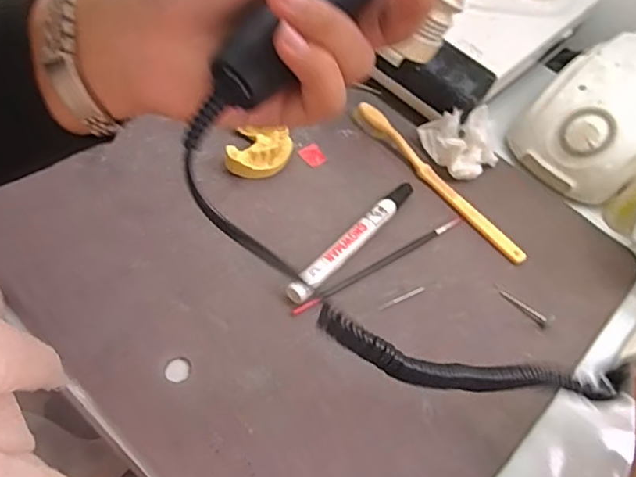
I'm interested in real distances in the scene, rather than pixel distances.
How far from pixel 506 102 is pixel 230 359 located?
0.376 metres

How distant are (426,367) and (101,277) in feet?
0.737

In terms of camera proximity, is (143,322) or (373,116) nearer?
(143,322)

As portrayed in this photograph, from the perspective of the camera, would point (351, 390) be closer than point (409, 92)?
Yes

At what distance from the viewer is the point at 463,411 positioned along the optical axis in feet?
1.210

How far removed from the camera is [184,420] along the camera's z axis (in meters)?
0.328

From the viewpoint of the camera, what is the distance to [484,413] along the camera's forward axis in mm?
372

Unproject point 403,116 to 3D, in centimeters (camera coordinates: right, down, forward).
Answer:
(7.2, -10.7, 50.9)

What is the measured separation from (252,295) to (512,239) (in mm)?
223

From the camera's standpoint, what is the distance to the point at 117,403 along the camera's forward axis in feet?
1.051

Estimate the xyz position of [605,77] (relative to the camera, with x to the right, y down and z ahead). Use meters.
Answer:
(0.221, -0.125, 0.482)

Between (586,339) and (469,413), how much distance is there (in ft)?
0.392

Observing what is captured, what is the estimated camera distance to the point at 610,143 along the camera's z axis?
47.5 cm

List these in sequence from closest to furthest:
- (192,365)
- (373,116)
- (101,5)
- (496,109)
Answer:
(101,5)
(192,365)
(373,116)
(496,109)

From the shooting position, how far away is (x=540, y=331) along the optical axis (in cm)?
42.7

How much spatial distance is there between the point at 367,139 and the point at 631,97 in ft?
0.659

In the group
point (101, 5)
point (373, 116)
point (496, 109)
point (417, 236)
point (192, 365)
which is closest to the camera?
point (101, 5)

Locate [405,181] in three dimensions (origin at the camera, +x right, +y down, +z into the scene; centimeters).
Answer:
(6.8, -4.6, 47.0)

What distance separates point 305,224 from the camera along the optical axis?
432 millimetres

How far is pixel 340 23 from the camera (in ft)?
0.637

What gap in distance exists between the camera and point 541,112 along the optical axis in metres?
0.498

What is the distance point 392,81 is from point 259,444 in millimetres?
331

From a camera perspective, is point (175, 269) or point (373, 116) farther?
point (373, 116)
